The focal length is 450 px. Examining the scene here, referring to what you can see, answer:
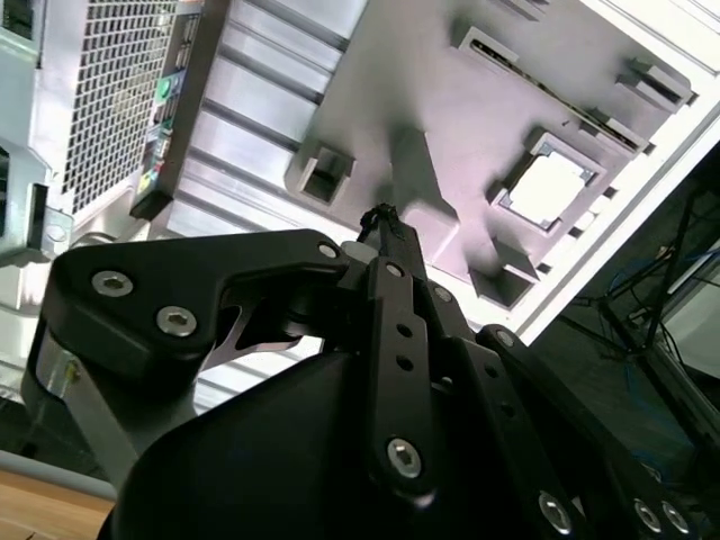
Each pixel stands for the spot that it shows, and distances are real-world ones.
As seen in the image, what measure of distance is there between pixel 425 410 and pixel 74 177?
212mm

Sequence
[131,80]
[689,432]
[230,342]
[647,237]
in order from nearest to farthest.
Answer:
[230,342]
[131,80]
[689,432]
[647,237]

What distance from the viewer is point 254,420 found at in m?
0.066

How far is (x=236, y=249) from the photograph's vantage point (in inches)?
3.90

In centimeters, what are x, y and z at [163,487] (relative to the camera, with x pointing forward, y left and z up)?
(5.2, 2.3, -2.6)

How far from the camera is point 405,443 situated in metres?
0.067

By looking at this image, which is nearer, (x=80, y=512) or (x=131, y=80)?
(x=131, y=80)

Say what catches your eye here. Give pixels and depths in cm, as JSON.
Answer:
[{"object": "cpu", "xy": [548, 186], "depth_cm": 32.3}, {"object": "fixture tray", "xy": [439, 124], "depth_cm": 31.8}]

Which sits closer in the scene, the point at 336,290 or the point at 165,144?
the point at 336,290

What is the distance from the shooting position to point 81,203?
233 mm

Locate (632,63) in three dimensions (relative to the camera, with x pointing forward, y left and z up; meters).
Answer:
(0.291, -0.181, 0.134)

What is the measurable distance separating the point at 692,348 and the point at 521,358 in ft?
5.124

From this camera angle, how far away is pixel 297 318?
11.5cm

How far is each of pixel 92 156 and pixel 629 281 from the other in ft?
4.457

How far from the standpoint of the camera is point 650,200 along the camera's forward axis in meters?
0.349

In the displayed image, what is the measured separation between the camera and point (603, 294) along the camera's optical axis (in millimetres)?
1374

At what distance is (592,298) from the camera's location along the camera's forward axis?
128.7 centimetres

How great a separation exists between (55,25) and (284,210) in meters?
0.221
